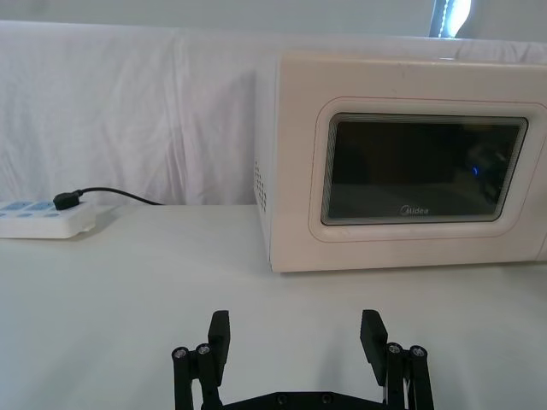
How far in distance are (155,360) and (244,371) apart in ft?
0.250

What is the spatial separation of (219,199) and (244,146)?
0.119 m

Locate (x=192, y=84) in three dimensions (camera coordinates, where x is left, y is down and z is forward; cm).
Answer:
(14.9, -21.7, 60.5)

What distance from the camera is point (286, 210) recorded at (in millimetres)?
362

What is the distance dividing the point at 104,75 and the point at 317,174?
0.458 meters

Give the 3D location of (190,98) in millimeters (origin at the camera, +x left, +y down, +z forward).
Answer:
(156, -193, 612)

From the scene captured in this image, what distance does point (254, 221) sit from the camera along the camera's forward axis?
55.5 cm

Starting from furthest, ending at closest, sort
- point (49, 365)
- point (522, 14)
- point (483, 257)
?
point (522, 14) → point (483, 257) → point (49, 365)

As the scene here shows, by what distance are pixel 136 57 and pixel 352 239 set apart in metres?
0.483

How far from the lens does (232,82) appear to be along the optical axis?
0.611 m

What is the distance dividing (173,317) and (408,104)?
31.4 centimetres

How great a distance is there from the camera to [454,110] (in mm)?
345

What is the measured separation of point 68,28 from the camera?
0.562 m

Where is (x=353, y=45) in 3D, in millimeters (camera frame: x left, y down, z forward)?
(-139, -288, 608)

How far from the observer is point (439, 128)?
35.5 centimetres

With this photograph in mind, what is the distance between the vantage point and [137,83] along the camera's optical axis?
1.952 ft

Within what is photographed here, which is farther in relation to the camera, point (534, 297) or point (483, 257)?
point (483, 257)

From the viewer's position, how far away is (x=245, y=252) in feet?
1.507

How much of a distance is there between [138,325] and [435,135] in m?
0.357

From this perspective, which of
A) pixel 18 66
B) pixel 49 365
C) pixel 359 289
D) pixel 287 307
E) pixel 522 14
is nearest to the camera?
pixel 49 365

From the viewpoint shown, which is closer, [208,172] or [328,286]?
[328,286]

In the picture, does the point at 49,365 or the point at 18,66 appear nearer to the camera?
the point at 49,365

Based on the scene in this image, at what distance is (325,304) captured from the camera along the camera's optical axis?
1.177 ft
